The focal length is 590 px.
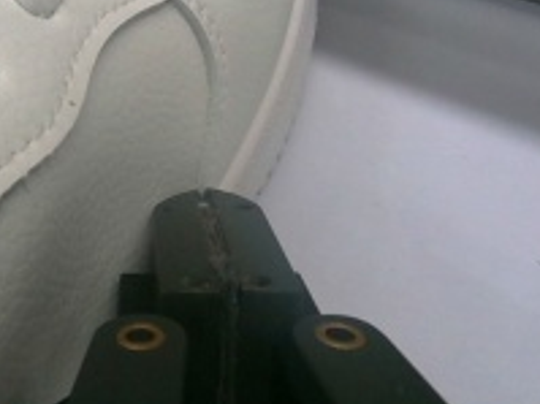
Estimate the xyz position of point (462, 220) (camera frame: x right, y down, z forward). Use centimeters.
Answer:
(4.3, 0.4, 14.8)

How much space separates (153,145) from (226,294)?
2.9 centimetres

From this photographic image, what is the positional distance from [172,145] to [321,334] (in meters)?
0.041

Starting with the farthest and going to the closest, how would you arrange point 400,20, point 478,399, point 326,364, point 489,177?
1. point 400,20
2. point 489,177
3. point 478,399
4. point 326,364

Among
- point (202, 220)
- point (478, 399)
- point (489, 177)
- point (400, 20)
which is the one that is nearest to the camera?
point (202, 220)

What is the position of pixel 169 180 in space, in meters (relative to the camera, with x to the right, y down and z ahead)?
(-0.017, -0.004, 0.098)

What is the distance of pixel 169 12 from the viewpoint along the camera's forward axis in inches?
3.70

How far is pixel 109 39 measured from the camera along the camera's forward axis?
84 mm

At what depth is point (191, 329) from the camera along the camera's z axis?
2.96 inches

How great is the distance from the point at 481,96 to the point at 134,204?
0.108 metres

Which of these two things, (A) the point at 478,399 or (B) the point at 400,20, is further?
(B) the point at 400,20

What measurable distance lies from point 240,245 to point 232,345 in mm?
17

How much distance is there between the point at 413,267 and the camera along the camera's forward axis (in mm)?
143

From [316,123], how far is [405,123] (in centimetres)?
2.2

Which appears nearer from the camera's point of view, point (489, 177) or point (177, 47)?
point (177, 47)

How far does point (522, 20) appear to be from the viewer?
0.575ft

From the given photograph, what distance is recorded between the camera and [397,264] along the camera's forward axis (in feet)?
0.471

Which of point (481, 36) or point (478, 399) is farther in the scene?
point (481, 36)

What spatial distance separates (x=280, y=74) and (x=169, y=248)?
61 mm

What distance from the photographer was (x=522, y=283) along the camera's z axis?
142mm

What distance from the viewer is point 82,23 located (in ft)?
0.264

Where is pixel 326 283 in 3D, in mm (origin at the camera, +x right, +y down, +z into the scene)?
(12, 19, 141)

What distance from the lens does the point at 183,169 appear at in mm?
102
